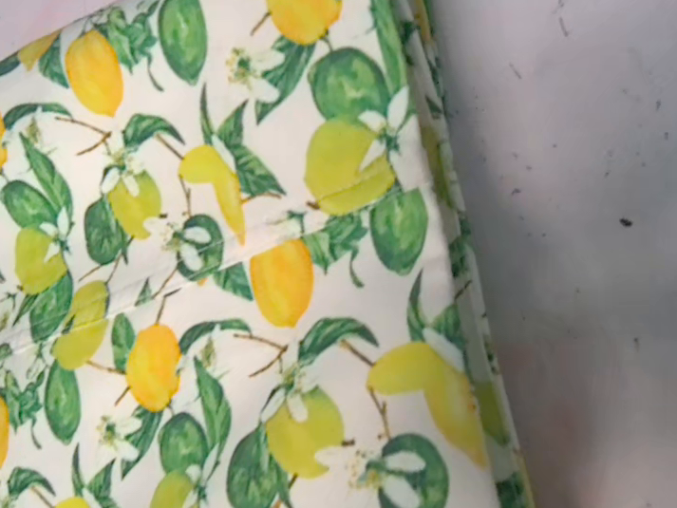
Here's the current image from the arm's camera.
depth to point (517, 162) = 16 cm.
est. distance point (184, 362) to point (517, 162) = 10 cm.
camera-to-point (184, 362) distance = 18 cm.
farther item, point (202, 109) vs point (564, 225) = Point (202, 109).
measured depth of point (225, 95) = 17 cm.
